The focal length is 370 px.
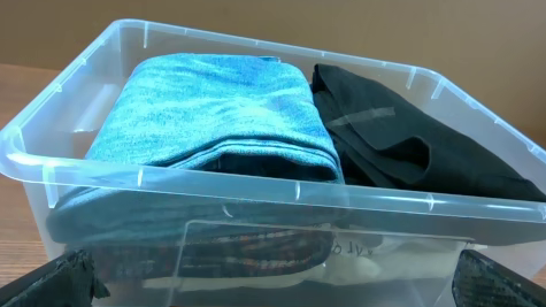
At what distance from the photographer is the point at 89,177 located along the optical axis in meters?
0.179

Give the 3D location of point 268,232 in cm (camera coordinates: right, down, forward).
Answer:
(-0.3, 4.6, 21.7)

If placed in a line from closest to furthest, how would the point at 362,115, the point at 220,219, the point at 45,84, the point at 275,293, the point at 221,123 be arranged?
1. the point at 220,219
2. the point at 221,123
3. the point at 275,293
4. the point at 362,115
5. the point at 45,84

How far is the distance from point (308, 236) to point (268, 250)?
26 millimetres

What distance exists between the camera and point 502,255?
0.261 m

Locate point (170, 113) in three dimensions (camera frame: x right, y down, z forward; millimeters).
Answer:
(-70, -28, 255)

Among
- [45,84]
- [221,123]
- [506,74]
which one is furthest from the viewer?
[506,74]

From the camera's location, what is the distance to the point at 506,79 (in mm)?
690

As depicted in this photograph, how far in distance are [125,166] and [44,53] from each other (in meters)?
0.477

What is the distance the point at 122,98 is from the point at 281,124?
123 mm

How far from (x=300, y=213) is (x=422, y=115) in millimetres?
182

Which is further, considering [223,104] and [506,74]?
[506,74]

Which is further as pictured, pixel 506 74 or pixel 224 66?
pixel 506 74

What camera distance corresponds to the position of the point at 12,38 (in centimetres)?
52.9

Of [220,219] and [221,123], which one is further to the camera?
[221,123]

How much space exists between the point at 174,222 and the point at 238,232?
0.036 m

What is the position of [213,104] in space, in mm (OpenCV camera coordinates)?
(-44, -37, 275)

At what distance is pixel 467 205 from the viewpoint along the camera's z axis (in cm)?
21.4

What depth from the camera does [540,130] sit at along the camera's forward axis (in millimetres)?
772

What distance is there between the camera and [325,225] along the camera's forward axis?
21.8 centimetres

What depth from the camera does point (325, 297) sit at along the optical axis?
27.7 cm

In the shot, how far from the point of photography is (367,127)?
30.7 cm

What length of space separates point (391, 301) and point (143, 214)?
0.202 metres
